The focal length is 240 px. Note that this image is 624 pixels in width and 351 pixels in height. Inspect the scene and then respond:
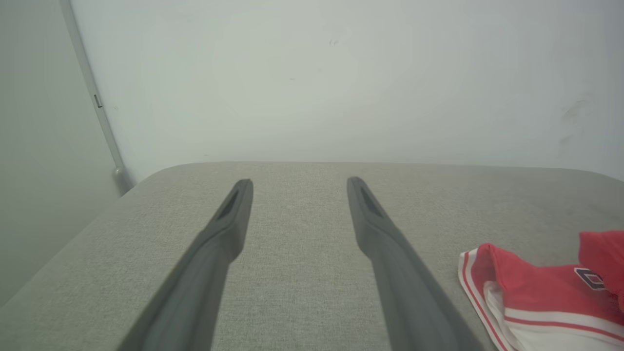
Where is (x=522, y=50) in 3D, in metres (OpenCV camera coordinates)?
(0.554, -0.309, 0.603)

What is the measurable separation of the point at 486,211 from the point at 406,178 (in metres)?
0.140

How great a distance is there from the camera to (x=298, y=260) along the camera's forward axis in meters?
0.279

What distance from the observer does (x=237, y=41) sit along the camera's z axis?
1.965 ft

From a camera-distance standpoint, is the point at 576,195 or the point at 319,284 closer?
the point at 319,284

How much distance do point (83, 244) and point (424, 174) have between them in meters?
0.573

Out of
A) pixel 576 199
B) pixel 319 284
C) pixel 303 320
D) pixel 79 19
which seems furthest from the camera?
pixel 79 19

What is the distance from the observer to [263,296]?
0.240 metres

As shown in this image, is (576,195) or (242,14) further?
(242,14)

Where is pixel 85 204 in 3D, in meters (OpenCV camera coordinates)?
(-0.635, 0.100, 0.644)

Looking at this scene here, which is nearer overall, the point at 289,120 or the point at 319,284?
the point at 319,284

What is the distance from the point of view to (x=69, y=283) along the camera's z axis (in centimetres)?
25.1

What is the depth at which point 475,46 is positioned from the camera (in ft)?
1.964

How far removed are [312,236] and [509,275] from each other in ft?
0.674

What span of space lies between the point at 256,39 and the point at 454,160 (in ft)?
2.192

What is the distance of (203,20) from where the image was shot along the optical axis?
0.578 metres

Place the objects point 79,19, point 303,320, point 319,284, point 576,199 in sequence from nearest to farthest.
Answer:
point 303,320 < point 319,284 < point 576,199 < point 79,19

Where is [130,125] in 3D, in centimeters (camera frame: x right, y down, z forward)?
(-54.6, -13.1, 70.4)

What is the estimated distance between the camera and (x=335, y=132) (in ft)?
2.297

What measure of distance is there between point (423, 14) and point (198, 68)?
0.585 m

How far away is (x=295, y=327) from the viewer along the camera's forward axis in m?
0.216

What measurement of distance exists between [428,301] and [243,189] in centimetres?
7.0

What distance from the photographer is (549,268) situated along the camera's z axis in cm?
26.4
